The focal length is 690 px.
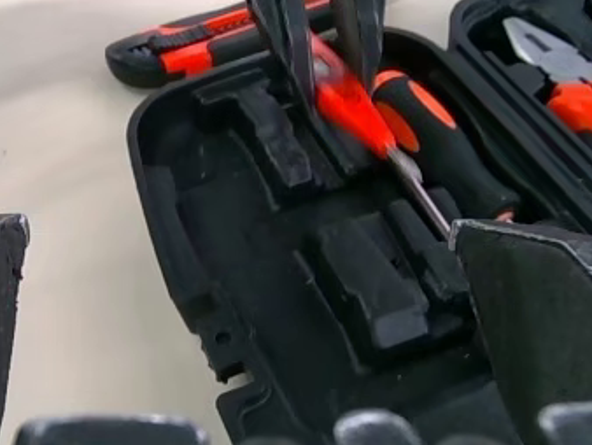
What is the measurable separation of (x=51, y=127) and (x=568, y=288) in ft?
0.918

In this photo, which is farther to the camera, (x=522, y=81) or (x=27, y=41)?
(x=27, y=41)

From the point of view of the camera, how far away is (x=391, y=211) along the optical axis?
260mm

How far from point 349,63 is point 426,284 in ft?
0.310

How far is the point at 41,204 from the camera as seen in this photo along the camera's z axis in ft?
0.934

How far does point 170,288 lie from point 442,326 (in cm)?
8.9

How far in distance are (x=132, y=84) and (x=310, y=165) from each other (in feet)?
0.356

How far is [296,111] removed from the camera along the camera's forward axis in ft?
0.963

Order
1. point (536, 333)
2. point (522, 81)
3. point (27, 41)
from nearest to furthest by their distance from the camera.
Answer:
1. point (536, 333)
2. point (522, 81)
3. point (27, 41)

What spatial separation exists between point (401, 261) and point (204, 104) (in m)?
0.105

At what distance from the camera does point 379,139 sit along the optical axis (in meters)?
0.273

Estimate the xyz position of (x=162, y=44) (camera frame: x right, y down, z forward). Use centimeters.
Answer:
(-6.2, -8.4, 32.1)

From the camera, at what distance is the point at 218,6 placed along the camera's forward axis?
37.0 cm

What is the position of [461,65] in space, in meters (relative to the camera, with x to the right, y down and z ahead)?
(0.067, -0.064, 0.296)

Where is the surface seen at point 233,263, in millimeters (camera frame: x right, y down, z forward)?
(-23, 15, 257)

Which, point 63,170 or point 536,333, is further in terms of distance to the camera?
point 63,170

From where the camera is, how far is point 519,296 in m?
0.090

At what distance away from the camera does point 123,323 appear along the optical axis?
25.0 centimetres

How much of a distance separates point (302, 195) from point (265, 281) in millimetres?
39

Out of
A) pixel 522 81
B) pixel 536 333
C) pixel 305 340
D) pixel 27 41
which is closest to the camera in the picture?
pixel 536 333

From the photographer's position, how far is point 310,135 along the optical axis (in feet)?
0.944

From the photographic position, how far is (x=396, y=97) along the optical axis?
286 mm

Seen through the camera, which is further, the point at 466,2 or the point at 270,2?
the point at 466,2
